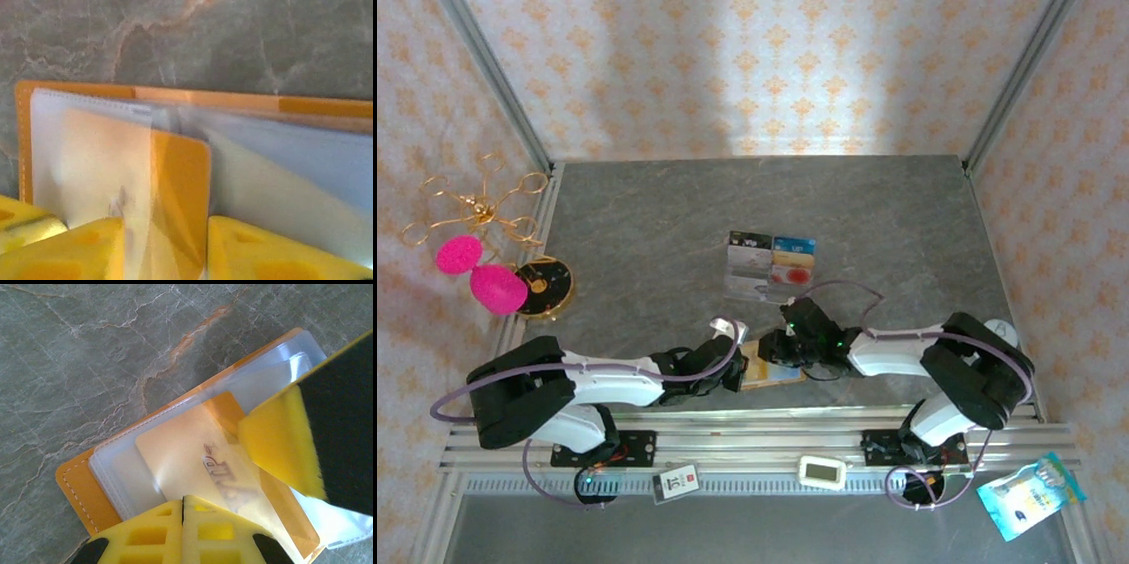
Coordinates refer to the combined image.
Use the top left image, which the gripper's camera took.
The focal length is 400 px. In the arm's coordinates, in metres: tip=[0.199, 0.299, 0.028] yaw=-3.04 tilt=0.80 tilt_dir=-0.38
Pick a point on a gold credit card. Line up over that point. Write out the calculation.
Gold credit card: pixel (180, 191)
Spot straight below the gripper: (176, 231)
Error right in the picture ≈ 0.001 m
Error up in the picture ≈ 0.010 m
Picture right, in the arm's axes = (cos(yaw), sin(yaw)) = (cos(-3.04), sin(-3.04)) = (-0.995, -0.101)
Picture up, in the arm's axes = (-sin(yaw), cos(yaw)) = (0.101, -0.995)
Move = error right × picture right + error up × picture up = 0.001 × (-0.995, -0.101) + 0.010 × (0.101, -0.995) = (0.000, -0.010) m
New position = tip + move = (0.199, 0.299) + (0.000, -0.010) = (0.199, 0.289) m
Length of the move = √(0.000² + (-0.010)²) = 0.010 m
Lined up already (within 0.02 m)? 0.010 < 0.02, so yes
